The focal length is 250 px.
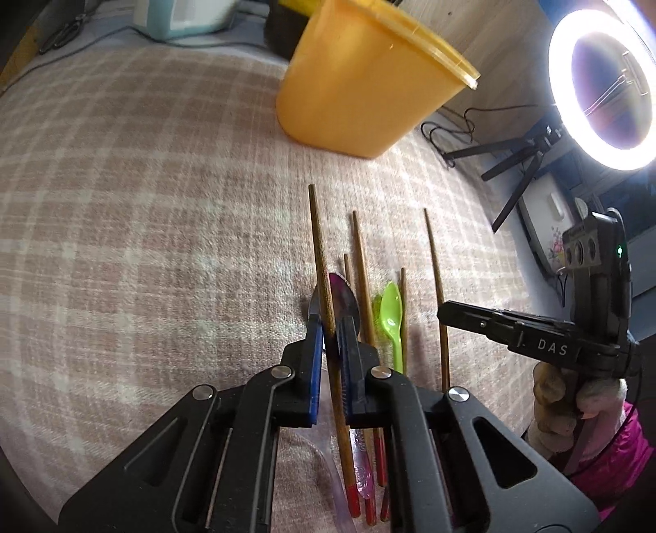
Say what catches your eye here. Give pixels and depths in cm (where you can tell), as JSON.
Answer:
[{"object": "orange container", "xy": [364, 78], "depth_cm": 14.2}, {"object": "green plastic spoon", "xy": [391, 313], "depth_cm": 18.2}, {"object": "pale blue appliance", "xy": [184, 16]}, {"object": "lit ring light", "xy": [603, 85]}, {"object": "metal spoon", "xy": [347, 301], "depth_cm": 16.0}]

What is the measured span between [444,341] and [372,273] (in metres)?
0.09

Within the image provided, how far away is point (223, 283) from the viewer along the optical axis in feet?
0.46

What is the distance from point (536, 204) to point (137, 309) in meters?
0.72

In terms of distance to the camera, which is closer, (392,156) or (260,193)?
(260,193)

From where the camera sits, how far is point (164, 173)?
0.14 m

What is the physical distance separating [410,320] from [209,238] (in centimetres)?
16.5

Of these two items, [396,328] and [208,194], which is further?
[396,328]

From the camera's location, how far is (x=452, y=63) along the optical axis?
0.398 feet

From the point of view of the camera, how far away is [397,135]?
0.21m

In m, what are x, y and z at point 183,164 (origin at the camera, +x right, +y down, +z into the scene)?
(-0.103, -0.068, 0.150)

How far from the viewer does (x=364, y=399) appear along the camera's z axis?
70 millimetres

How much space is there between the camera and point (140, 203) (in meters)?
0.13

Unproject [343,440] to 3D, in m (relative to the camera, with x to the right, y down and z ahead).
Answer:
(0.008, 0.097, 0.111)

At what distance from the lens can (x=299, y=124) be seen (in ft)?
0.63

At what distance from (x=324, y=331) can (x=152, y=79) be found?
0.909 feet

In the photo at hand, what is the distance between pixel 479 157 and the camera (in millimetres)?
483
